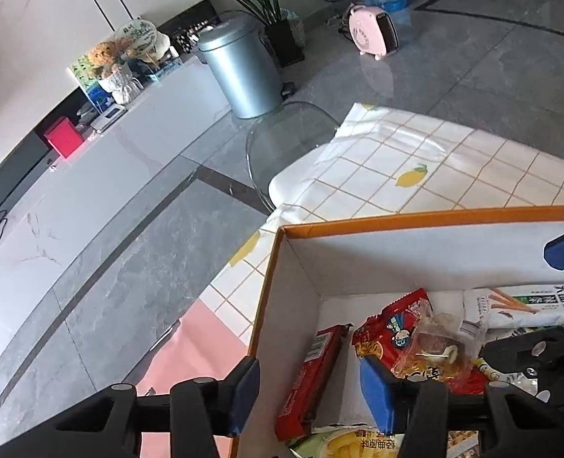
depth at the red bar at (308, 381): 260 mm
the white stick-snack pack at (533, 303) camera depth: 247 mm
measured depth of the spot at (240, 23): 1309 mm
